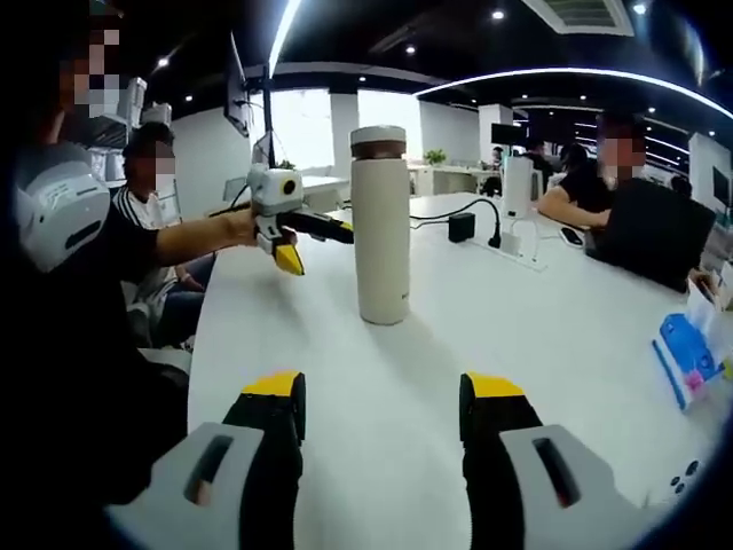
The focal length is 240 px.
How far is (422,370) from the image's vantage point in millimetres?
226

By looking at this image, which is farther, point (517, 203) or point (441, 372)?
point (517, 203)

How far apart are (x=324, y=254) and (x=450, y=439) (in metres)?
0.444

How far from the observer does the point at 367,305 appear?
0.294m

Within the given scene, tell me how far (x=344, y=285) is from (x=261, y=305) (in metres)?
0.139

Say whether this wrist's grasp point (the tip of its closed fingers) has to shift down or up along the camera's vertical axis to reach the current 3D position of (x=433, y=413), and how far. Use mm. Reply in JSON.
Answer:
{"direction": "down", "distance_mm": 73}

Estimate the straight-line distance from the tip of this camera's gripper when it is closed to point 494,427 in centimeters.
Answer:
7.1

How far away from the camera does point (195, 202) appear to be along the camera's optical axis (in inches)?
132.84

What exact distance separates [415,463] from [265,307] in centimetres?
29.9

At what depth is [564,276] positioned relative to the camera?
362 mm

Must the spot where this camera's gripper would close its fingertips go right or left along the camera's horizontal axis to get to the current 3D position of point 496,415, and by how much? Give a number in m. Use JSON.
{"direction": "right", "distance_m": 0.031}

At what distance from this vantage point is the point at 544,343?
23.1 cm

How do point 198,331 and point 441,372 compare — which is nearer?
point 441,372

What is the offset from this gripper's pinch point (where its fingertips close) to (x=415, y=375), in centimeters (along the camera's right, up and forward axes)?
(2.3, -5.3, 9.4)

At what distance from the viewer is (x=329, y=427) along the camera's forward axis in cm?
17.0

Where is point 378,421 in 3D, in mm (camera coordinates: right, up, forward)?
(-2, -133, 177)

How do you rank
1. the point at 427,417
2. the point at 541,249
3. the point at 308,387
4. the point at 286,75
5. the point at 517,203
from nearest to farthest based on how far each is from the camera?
the point at 427,417
the point at 308,387
the point at 541,249
the point at 517,203
the point at 286,75

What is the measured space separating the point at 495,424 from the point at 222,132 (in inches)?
197.34

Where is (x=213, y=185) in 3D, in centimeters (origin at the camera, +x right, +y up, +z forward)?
(-306.0, 149.2, 347.5)

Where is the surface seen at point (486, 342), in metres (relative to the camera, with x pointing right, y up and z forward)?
(0.122, -0.087, 0.251)

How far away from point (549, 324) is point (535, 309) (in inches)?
1.41

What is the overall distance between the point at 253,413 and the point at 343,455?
126mm

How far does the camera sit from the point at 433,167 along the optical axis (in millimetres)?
3798

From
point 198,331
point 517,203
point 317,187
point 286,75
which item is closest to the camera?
point 198,331

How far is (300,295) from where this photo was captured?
0.370m

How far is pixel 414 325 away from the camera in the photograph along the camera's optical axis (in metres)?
0.290
